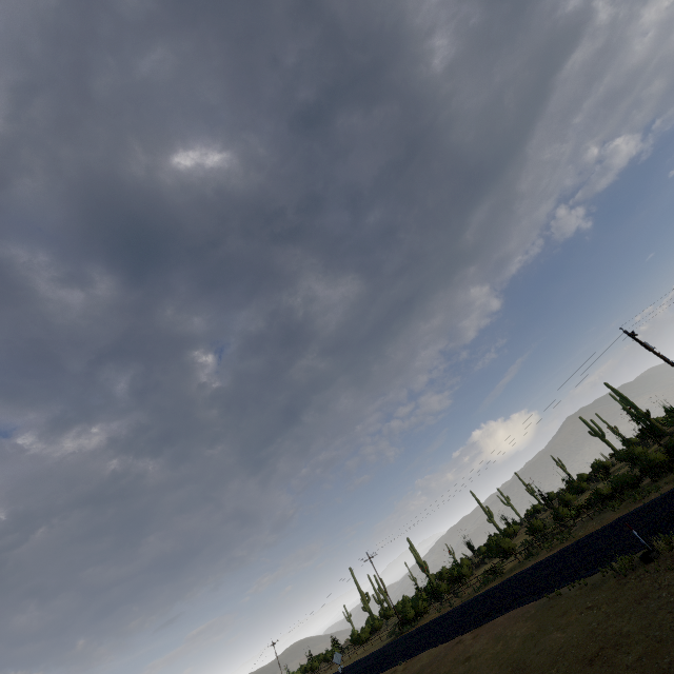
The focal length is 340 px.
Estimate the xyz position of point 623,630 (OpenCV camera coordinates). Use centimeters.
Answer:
(816, 834, 959)

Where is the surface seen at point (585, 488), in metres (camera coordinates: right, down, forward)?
(33.07, 20.15, 44.94)

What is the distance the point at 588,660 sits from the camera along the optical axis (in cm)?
943

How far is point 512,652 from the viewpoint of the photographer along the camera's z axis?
518 inches

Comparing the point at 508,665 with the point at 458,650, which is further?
the point at 458,650

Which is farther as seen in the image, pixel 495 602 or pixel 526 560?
pixel 526 560

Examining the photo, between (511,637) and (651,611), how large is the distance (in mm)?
7298

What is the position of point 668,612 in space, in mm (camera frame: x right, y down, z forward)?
(8822, 7336, 8977)

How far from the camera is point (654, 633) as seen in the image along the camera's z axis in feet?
28.1

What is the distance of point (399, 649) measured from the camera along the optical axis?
28609mm

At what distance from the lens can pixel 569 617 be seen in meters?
12.5

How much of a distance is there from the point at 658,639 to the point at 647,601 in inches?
93.7

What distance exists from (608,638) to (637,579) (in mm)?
3145

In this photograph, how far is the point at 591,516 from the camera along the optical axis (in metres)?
26.7

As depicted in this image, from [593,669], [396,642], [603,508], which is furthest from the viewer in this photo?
[396,642]

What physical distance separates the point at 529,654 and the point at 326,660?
73.6m

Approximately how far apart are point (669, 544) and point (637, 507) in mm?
11225

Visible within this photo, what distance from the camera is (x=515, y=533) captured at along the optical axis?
51906 millimetres

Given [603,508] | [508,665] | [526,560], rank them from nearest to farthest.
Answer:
[508,665], [603,508], [526,560]

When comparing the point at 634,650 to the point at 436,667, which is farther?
the point at 436,667

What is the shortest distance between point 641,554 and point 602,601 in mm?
2489

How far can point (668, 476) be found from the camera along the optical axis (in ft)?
69.5

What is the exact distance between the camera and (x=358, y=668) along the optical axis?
3400 centimetres
